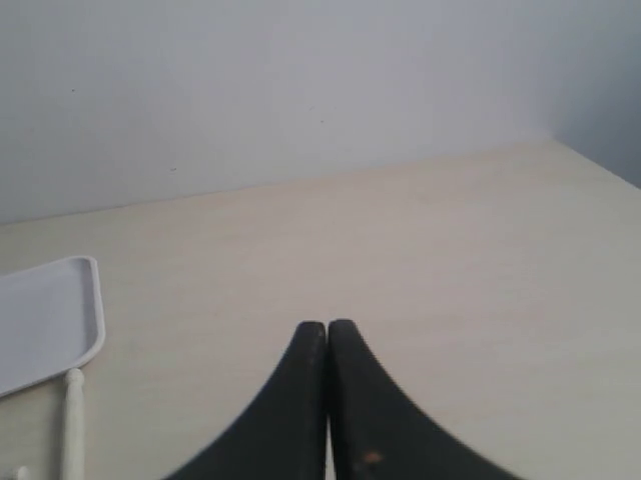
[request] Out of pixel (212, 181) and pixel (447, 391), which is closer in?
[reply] Weighing pixel (212, 181) against pixel (447, 391) for camera distance, the nearer is pixel (447, 391).
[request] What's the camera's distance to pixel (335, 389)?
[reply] The distance from the camera to pixel (335, 389) comes out to 9.3 centimeters.
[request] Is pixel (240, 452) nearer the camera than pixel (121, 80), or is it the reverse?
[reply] Between pixel (240, 452) and pixel (121, 80), the one more in the foreground is pixel (240, 452).
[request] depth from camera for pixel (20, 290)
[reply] Seen from the camera, pixel (20, 290) lies at a depth of 51.6 centimeters.
